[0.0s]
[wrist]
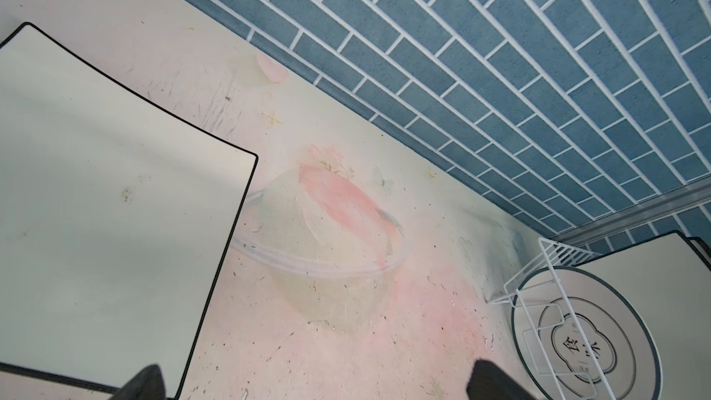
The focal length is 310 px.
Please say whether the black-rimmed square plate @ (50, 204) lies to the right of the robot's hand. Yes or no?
no

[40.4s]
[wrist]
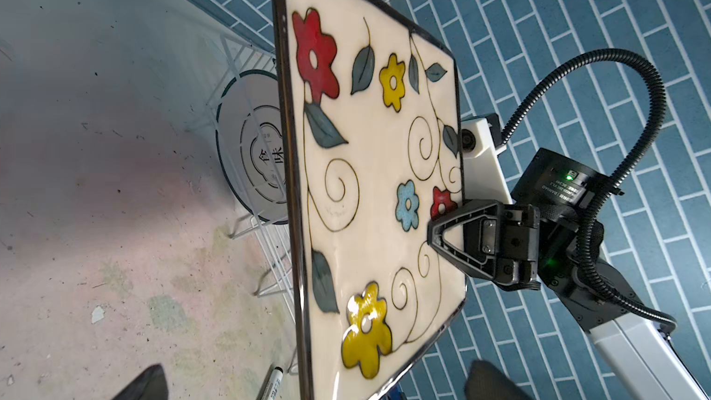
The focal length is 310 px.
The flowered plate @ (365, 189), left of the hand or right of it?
right

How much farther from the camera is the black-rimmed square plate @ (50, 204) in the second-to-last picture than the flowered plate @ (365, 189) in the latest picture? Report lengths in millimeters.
61

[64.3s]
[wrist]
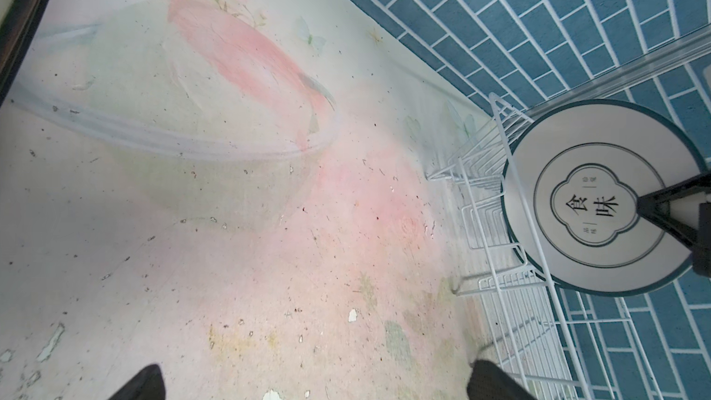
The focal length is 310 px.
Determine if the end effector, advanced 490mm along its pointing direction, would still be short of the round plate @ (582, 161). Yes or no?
no

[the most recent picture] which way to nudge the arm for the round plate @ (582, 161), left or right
right

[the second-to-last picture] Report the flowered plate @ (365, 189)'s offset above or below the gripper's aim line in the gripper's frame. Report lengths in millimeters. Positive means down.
-13

